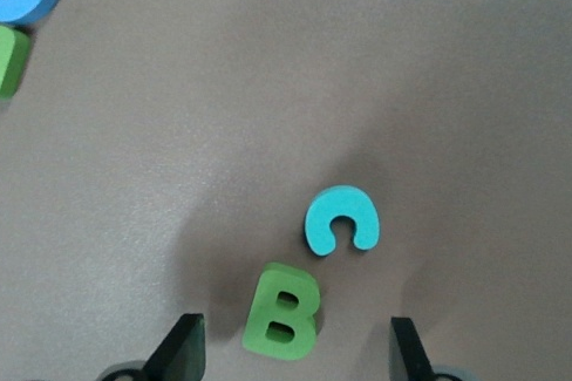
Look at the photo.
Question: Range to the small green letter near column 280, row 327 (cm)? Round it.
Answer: 16

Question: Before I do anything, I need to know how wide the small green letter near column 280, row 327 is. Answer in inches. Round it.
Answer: 1

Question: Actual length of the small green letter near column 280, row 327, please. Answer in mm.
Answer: 32

